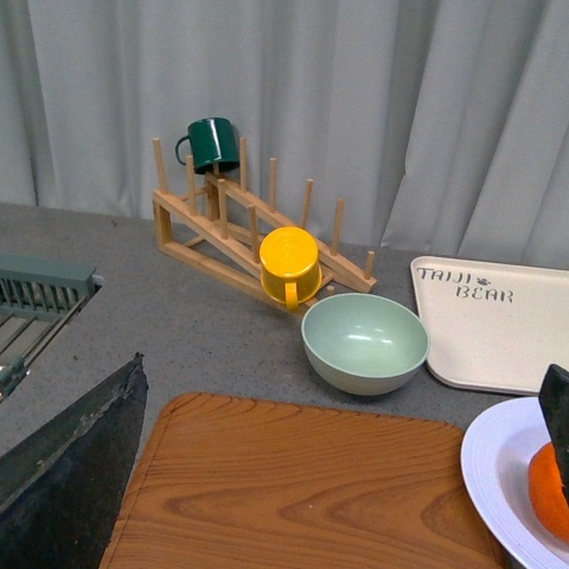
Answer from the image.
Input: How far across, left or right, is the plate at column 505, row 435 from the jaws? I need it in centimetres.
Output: 18.5 cm to the right to line up with the plate at column 505, row 435.
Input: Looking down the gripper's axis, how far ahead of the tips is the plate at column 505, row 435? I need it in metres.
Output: Roughly 0.233 m.
